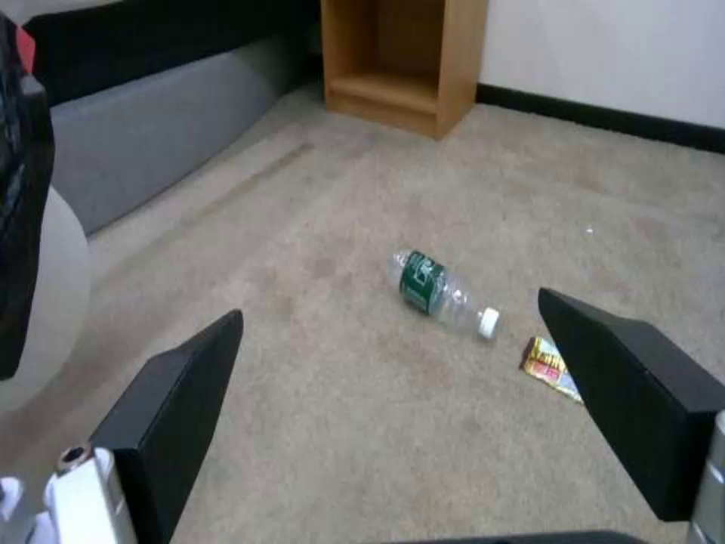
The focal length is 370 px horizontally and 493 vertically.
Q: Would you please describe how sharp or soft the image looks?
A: The image is a little soft and low in resolution, but the main objects are still recognisable.
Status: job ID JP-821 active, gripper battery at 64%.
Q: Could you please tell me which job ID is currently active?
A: JP-821
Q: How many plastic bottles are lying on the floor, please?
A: One bottle
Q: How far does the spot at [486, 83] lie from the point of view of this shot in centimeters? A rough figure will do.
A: 123 centimetres
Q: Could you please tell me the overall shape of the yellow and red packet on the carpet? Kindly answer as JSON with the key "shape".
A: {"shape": "rectangular"}
